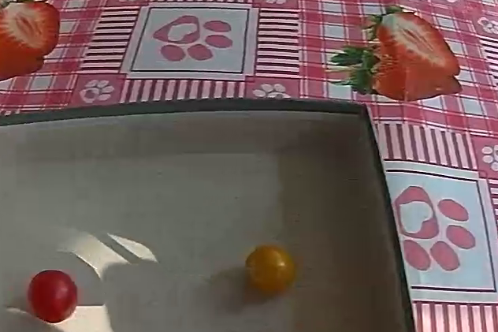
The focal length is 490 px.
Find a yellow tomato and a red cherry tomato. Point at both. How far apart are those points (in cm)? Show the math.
Yellow tomato: pixel (269, 268), depth ~ 19.0 cm
Red cherry tomato: pixel (53, 293), depth ~ 18.2 cm
Offset in the image plane ~ 8.6 cm
Depth offset = 19.0 - 18.2 = 0.8 cm
Straight-line distance = sqrt(offset in the image plane**2 + depth offset**2) = sqrt(8.6**2 + 0.8**2) = 8.6 cm
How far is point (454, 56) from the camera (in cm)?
27.4
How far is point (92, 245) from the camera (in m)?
0.210
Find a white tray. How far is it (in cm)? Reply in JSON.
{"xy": [150, 201], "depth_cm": 22.0}
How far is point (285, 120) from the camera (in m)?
0.214
